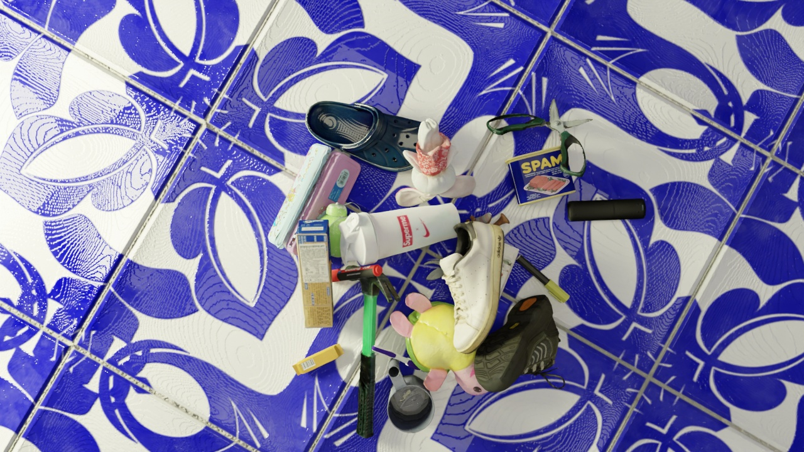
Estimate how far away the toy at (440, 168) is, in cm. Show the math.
Edge pixels: (428, 118), (428, 200)
Actual size across the view: about 15.1 cm
Size in the image = 200 - 118 = 82 px
Focal length: about 580 px
Depth = focal length * actual size / size in the image = 580 * 15.1 / 82 = 106.8 cm
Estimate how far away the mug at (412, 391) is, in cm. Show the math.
Edge pixels: (398, 361), (396, 428)
Actual size across the view: about 12.4 cm
Size in the image = sqrt((398 - 396)^2 + (428 - 361)^2) = 67 px
Depth = focal length * actual size / size in the image = 580 * 12.4 / 67 = 107.3 cm
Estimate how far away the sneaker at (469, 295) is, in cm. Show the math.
Edge pixels: (474, 220), (463, 353)
Actual size across the view: about 23.5 cm
Size in the image = sqrt((474 - 463)^2 + (353 - 220)^2) = 133 px
Depth = focal length * actual size / size in the image = 580 * 23.5 / 133 = 102.5 cm
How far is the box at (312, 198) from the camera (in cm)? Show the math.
Edge pixels: (340, 150), (290, 251)
Actual size across the view: about 21.6 cm
Size in the image = sqrt((340 - 290)^2 + (251 - 150)^2) = 113 px
Depth = focal length * actual size / size in the image = 580 * 21.6 / 113 = 110.9 cm
